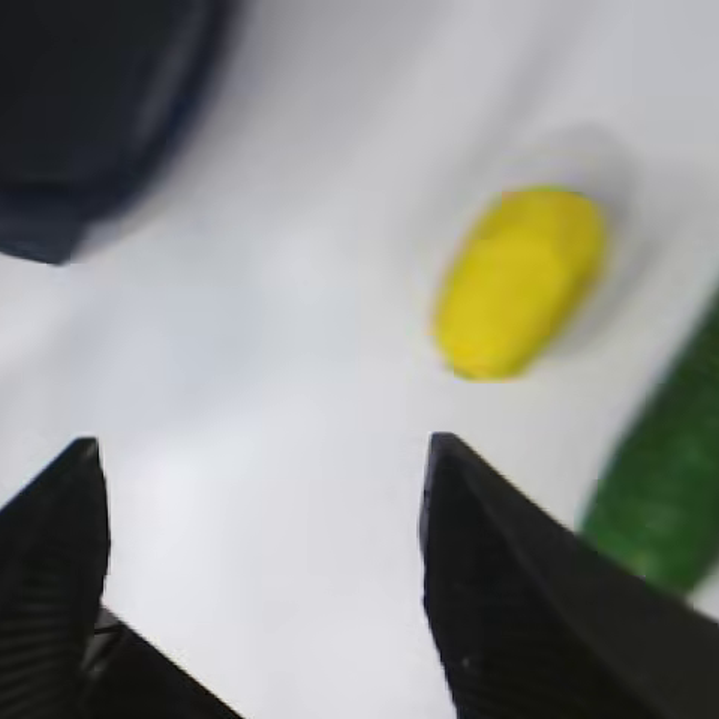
Prompt: Which direction would be a mistaken instruction for sliding from the lemon at [519, 280] over to the cucumber at [679, 478] in this image, left or right?
Response: Left

Prompt: With sorted(objs, key=lambda o: o.x), would the lemon at [519, 280] appear before or after a detection at the image's centre column?
Response: After

